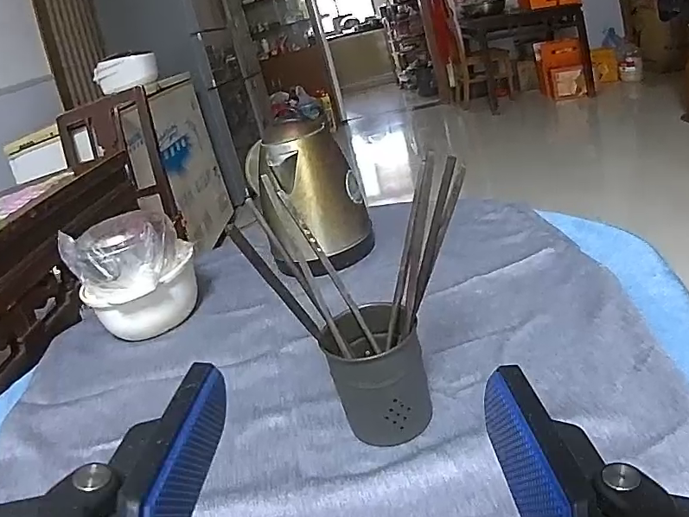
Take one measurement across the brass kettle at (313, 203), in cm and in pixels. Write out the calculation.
True size ~ 22.1 cm
Endpoints: (270, 126), (348, 265)
Apparent size = sqrt((348 - 270)**2 + (265 - 126)**2) = 159 px
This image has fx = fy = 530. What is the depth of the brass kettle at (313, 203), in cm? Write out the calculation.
Distance from the camera = focal length * true size / apparent size = 530 * 22.1 / 159 = 73.7 cm
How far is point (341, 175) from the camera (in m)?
0.731
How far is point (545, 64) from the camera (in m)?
3.867
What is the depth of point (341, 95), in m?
5.021
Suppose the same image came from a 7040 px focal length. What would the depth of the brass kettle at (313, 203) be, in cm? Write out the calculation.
Distance from the camera = focal length * true size / apparent size = 7040 * 22.1 / 159 = 978.5 cm
